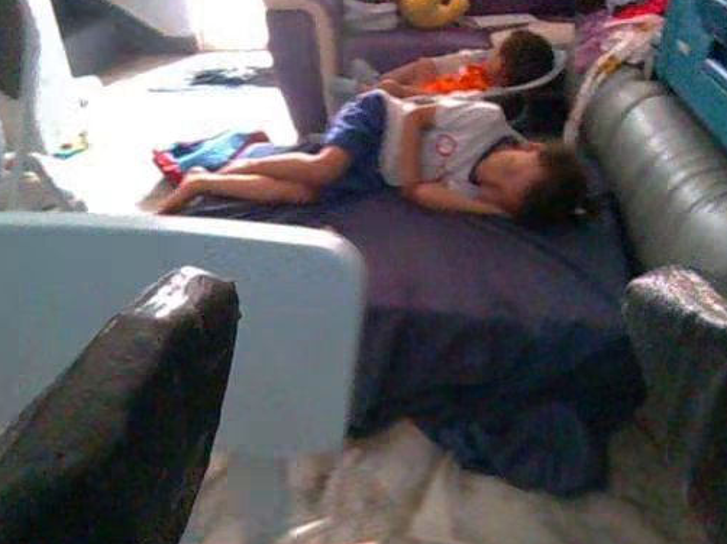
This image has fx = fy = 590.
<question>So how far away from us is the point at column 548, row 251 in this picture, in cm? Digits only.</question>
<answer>100.9</answer>
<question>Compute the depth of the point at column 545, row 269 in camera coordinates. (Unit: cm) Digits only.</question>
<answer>96.8</answer>
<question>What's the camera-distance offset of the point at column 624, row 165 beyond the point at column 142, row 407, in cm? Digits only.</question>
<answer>95.9</answer>
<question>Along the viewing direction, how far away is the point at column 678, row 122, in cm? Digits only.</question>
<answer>95.3</answer>
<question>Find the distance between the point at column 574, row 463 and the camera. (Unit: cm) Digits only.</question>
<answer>90.0</answer>
